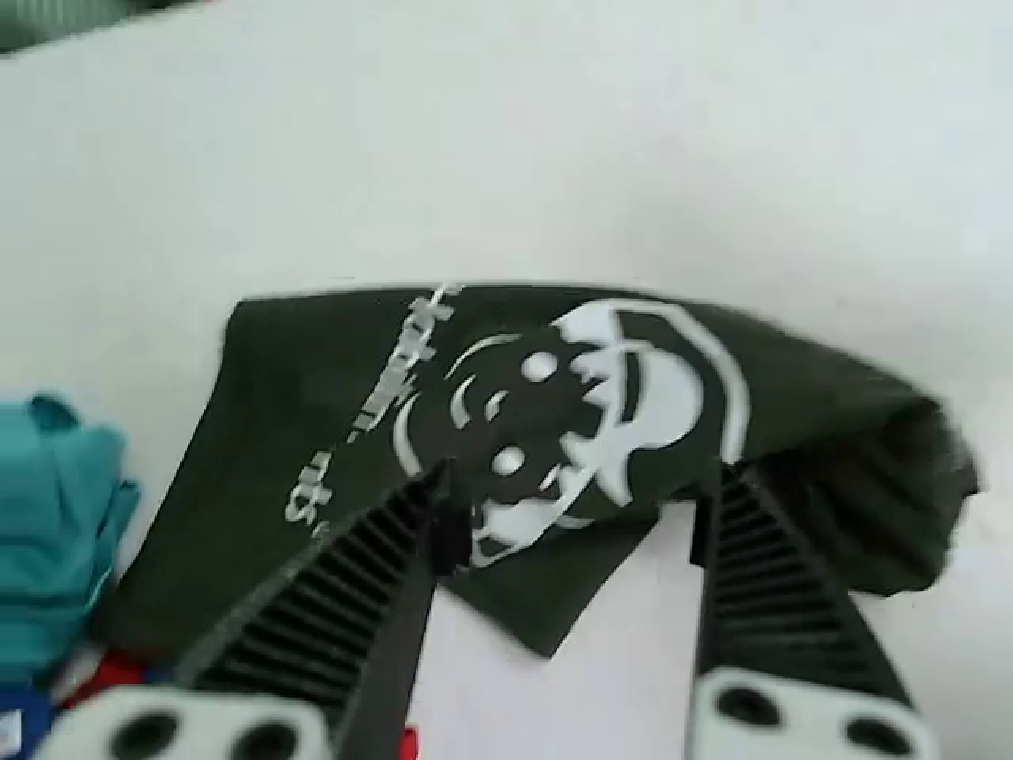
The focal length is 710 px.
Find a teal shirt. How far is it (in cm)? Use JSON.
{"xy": [56, 523], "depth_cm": 29.7}
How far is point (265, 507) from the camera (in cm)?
32.8
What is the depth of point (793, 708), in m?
0.073
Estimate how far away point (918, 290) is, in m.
0.309
